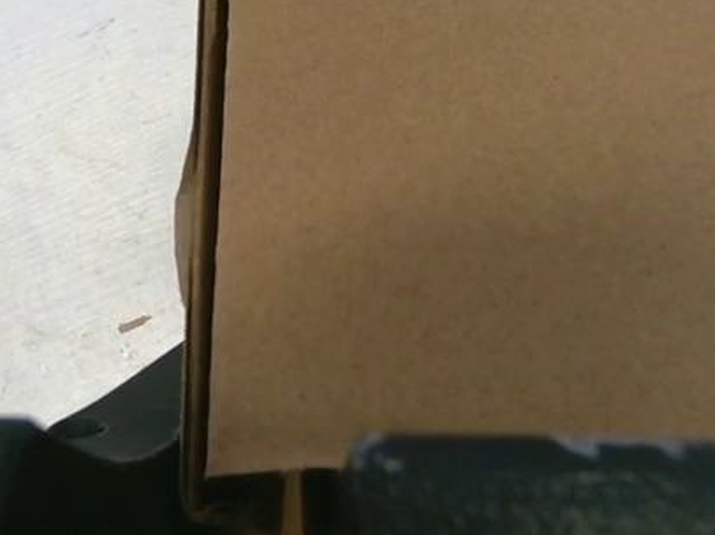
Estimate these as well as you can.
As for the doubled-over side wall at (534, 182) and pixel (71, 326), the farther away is pixel (71, 326).
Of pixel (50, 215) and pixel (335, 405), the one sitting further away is pixel (50, 215).
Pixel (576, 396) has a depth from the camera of 6.4 cm.
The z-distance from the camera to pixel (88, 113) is 26.2 cm.
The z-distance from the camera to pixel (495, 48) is 7.5 cm.
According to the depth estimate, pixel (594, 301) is 6.7 cm from the camera.
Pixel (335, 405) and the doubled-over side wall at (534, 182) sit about 3.0 cm from each other.
